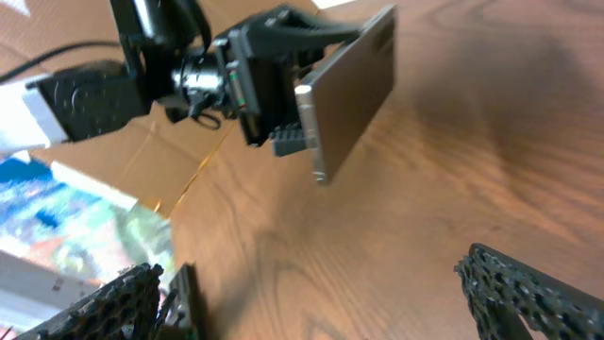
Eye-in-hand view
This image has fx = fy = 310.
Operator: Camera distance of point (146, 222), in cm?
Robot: Its depth is about 94.5 centimetres.
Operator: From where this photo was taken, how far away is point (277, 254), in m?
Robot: Depth: 0.460 metres.
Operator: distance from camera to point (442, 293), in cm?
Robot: 26.7 centimetres or so.
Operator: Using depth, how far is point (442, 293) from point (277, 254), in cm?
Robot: They're about 25.0 centimetres apart.
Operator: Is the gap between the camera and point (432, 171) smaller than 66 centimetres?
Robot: yes
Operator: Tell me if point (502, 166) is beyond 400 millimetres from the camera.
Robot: no
